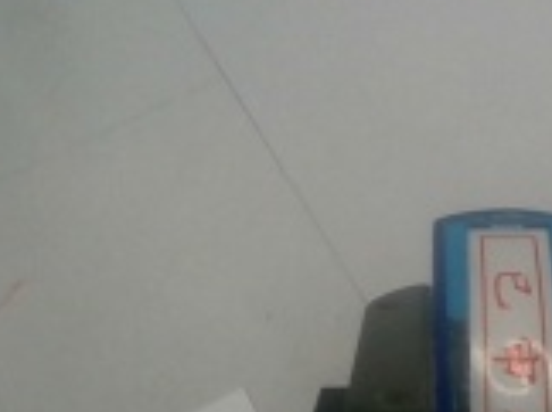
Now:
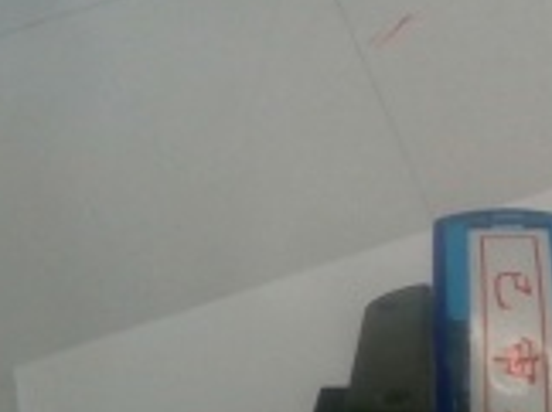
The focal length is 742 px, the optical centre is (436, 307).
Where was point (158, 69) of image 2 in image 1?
out of view
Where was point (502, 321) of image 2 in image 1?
moved
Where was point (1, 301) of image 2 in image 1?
out of view
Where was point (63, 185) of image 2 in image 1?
out of view
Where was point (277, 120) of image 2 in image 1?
out of view
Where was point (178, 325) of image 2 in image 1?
out of view
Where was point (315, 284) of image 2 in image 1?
out of view
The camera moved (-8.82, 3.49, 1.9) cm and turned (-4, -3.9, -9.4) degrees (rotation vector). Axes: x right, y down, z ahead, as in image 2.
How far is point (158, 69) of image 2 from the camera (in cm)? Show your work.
In image 1: out of view, so can't triangulate
Estimated depth ≈ 18.3 cm
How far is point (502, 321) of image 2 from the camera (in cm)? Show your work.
In image 1: it moved, so can't triangulate
Estimated depth ≈ 7.4 cm
